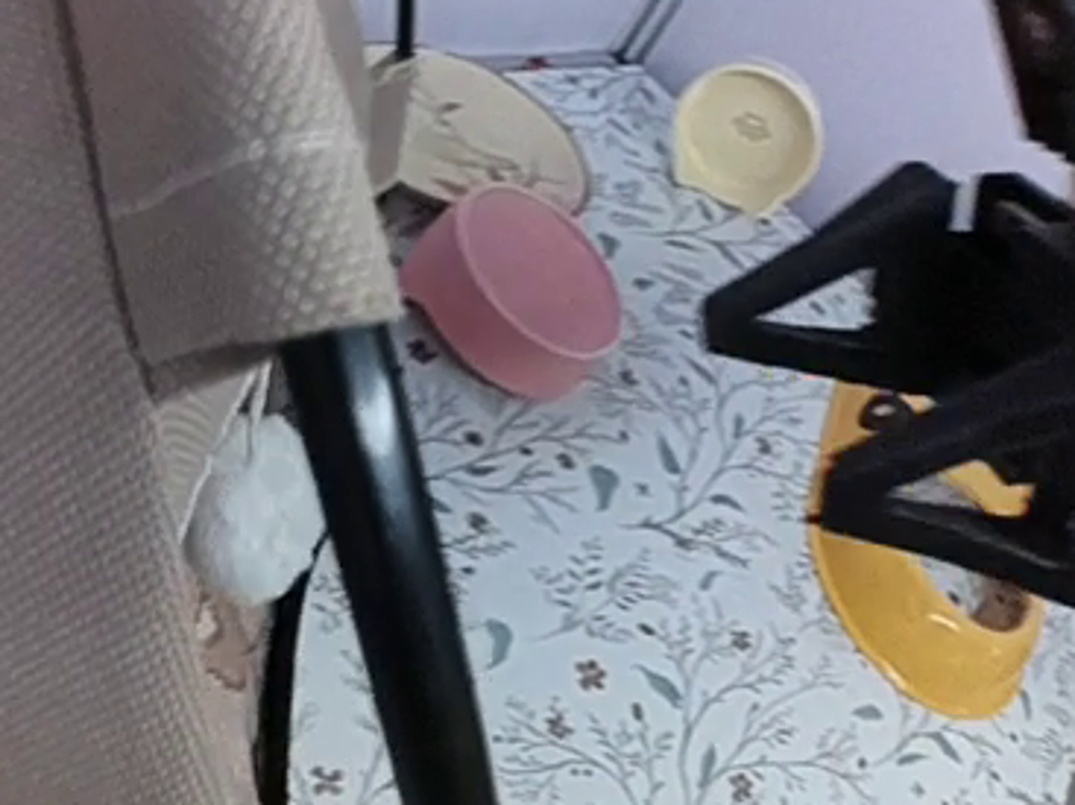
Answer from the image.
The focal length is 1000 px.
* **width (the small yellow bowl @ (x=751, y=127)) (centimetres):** 13
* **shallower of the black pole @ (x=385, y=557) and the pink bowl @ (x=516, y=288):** black pole
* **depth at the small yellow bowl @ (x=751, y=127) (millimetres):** 815
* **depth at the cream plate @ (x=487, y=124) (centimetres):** 73
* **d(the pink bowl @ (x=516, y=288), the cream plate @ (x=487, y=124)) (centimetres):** 23
